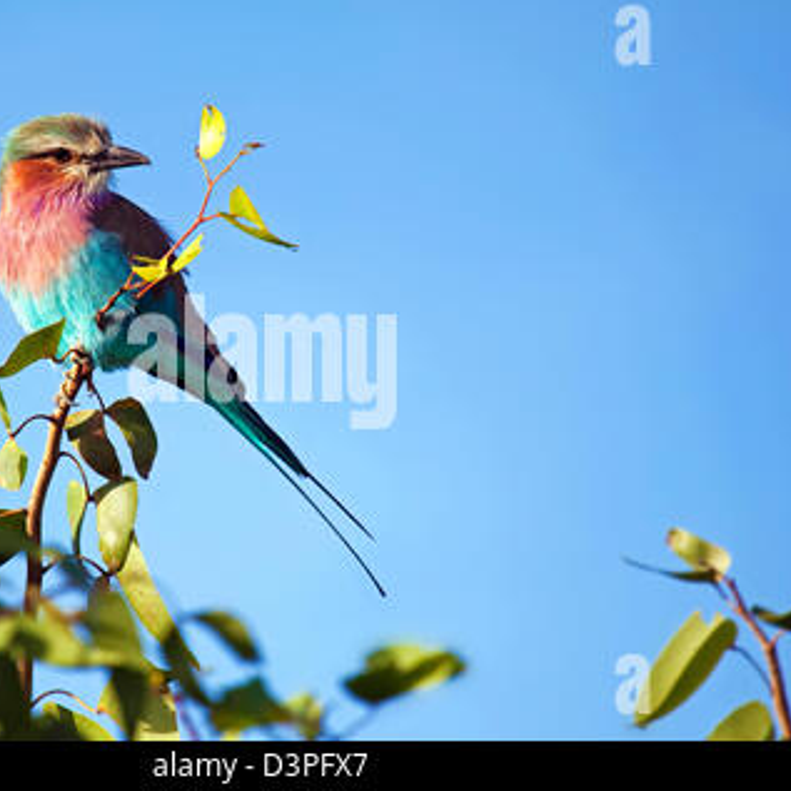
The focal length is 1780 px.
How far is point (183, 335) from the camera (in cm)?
99.4
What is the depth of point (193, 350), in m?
0.972
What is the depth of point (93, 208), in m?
1.029
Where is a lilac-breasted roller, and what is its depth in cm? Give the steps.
Pixel: (93, 260)
Endpoints: (8, 135), (378, 590)
Size in pixels = √((378 − 8)² + (590 − 135)²) = 586 px
Physical size ≈ 33.0 cm
Distance from the camera = focal length × physical size ÷ size in pixels = 1780 × 33.0 ÷ 586 = 100.2 cm
